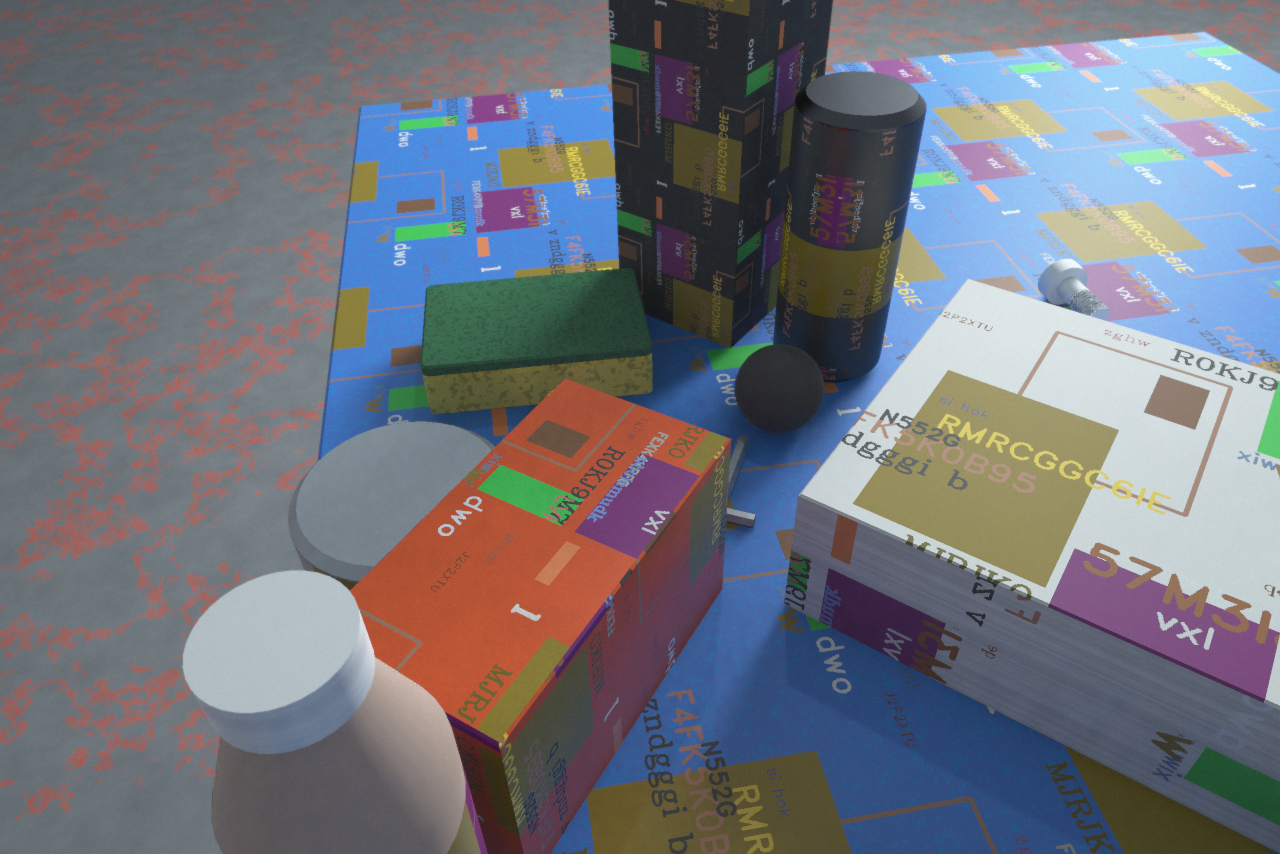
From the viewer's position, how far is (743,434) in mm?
431

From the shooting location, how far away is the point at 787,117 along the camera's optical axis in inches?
16.97

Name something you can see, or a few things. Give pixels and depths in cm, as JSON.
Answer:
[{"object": "box", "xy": [555, 598], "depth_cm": 26.3}, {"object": "bolt", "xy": [1070, 289], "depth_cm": 48.6}]

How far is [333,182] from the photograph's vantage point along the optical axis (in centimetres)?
210.5

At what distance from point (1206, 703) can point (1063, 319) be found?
174 millimetres

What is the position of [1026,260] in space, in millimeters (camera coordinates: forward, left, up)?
(536, -219, 94)

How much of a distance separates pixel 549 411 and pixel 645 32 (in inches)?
7.27

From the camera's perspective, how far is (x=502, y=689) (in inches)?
9.52

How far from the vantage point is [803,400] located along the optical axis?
15.99 inches

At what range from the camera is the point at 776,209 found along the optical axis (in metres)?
0.459

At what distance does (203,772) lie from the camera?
3.460 ft

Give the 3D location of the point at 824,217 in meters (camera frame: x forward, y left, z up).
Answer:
(0.398, -0.078, 0.088)

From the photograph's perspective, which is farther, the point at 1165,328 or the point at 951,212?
the point at 951,212

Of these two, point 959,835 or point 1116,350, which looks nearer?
point 959,835

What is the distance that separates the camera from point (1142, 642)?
10.70 inches

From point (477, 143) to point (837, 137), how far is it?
0.358 metres

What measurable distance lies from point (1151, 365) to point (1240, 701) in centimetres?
14.8

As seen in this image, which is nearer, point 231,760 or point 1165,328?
point 231,760
